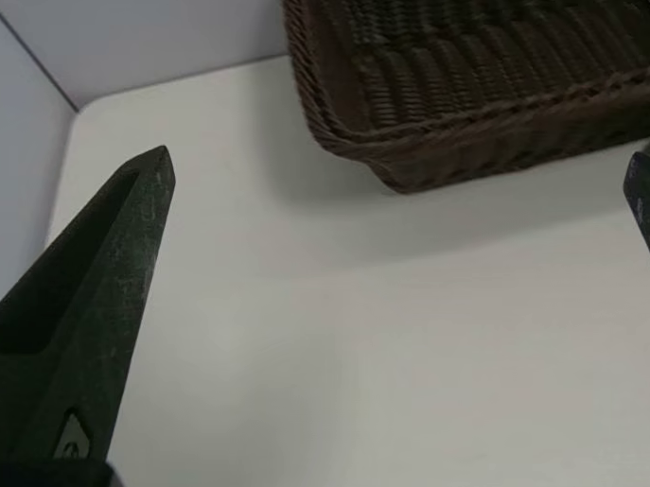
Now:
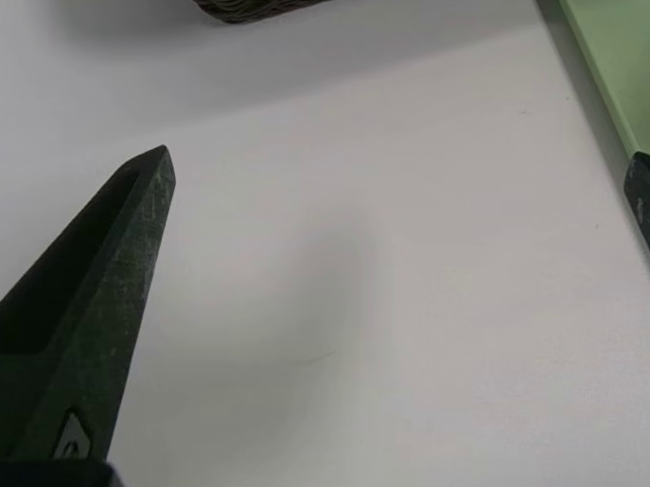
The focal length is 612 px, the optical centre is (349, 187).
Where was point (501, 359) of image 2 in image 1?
[624, 471]
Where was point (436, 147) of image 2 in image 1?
[564, 297]
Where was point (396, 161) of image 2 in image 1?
[533, 305]
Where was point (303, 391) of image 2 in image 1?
[460, 482]
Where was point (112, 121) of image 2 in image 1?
[311, 261]
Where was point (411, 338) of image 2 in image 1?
[547, 447]
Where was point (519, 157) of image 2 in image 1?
[633, 308]
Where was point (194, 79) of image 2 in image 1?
[374, 234]
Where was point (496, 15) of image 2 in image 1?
[609, 197]
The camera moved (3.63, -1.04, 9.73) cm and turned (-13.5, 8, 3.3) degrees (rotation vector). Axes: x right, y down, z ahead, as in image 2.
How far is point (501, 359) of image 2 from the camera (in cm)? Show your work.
Match in image 1: (624, 471)
Lens distortion: small
Without the rotation = (624, 471) rotated by (13.5, -8, -3.3) degrees = (521, 289)
Disparity in y = 289 - 359 = -70 px
Pixels from centre = 289 - 187 = 102 px
Depth = (focal length * move down - pixels from centre * move ahead) / disparity = (612 * (-1.04) - 102 * 9.73) / (-70) = (-636.48 - 992.46) / (-70) = -1628.94 / (-70) = 23.3 cm
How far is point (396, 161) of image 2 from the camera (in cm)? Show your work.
Match in image 1: (533, 305)
Lens distortion: small
Without the rotation = (533, 305) rotated by (13.5, -8, -3.3) degrees = (443, 150)
Disparity in x = 443 - 396 = 47 px
Pixels from centre = 443 - 349 = 94 px
Depth = (focal length * move right - pixels from centre * move ahead) / disparity = (612 * 3.63 - 94 * 9.73) / 47 = (2221.56 - 914.62) / 47 = 1306.94 / 47 = 27.8 cm
